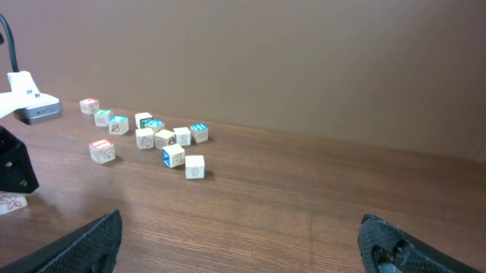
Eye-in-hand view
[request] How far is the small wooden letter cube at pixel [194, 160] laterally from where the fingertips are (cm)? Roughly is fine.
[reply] 8 centimeters to the left.
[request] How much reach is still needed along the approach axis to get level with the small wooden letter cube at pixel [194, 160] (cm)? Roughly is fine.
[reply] 29 centimeters.
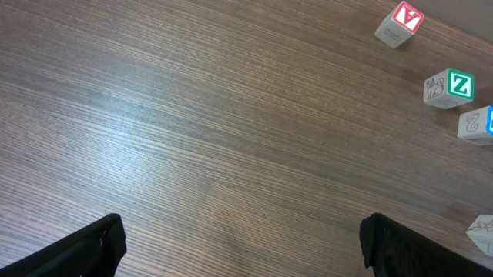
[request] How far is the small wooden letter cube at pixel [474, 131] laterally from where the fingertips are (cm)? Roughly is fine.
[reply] 24 centimeters to the right.
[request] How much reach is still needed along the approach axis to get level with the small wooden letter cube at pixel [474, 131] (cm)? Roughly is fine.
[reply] 17 centimeters.
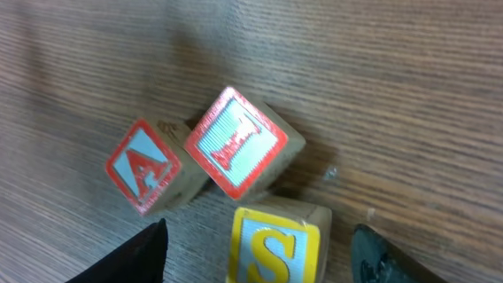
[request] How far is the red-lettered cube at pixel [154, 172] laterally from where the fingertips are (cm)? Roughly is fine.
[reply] 4 centimeters to the left.
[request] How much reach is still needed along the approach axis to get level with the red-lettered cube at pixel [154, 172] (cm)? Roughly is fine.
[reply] 2 centimeters.
